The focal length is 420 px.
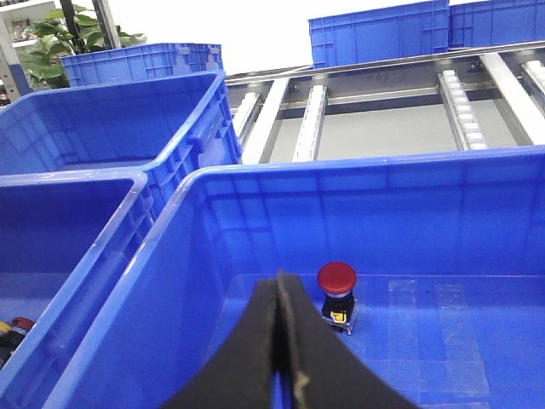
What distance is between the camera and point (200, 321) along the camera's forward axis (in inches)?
17.20

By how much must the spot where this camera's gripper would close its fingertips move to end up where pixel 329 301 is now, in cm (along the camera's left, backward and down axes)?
(-5.3, -29.3, 7.2)

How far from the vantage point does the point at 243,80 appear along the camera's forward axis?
1047mm

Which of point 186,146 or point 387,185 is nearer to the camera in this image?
point 387,185

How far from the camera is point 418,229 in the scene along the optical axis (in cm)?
43.5

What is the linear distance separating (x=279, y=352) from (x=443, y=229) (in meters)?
0.375

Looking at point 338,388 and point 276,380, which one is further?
point 276,380

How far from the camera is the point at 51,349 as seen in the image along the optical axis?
12.37 inches

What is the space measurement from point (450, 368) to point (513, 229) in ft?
0.486

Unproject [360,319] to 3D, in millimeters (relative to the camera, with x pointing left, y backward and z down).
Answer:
(-91, -446, 131)

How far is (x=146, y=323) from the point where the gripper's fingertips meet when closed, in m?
0.258

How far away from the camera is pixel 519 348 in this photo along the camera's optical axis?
15.29 inches

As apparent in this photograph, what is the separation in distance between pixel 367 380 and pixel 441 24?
1283mm

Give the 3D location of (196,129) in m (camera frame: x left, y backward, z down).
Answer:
(0.109, -0.571, -0.090)

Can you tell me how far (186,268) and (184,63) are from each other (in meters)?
1.312

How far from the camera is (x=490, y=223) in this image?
1.363ft

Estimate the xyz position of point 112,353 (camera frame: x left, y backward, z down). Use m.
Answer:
(0.116, -0.300, 0.112)

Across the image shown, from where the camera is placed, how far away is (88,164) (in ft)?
2.798

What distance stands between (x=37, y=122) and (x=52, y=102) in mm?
57

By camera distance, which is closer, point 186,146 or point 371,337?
point 371,337

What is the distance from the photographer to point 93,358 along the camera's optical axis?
282 mm

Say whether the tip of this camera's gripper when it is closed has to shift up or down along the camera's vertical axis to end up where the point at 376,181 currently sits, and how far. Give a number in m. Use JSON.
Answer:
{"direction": "up", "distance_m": 0.045}

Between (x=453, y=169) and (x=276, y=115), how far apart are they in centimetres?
53.1

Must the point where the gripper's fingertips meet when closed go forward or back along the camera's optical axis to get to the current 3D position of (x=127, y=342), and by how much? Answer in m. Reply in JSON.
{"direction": "forward", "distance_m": 0.199}

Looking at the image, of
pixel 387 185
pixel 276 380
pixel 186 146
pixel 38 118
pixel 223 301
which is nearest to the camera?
pixel 276 380

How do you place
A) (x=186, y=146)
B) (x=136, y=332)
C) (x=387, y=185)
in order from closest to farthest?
(x=136, y=332) < (x=387, y=185) < (x=186, y=146)

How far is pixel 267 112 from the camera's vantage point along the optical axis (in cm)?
88.6
